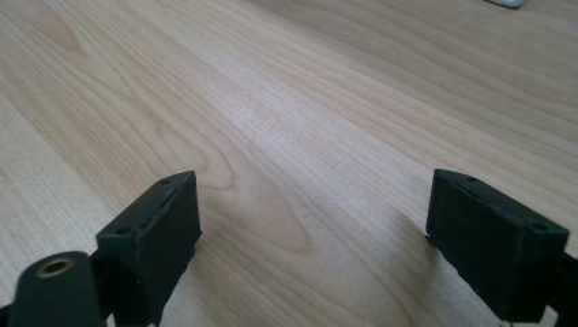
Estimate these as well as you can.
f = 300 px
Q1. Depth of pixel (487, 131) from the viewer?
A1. 12.5 cm

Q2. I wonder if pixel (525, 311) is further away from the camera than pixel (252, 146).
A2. No

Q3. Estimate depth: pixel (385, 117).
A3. 12.9 cm

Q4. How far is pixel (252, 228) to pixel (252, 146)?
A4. 3.5 cm

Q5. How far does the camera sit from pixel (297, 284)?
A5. 9.4 cm

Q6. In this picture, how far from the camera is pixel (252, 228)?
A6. 10.4 cm

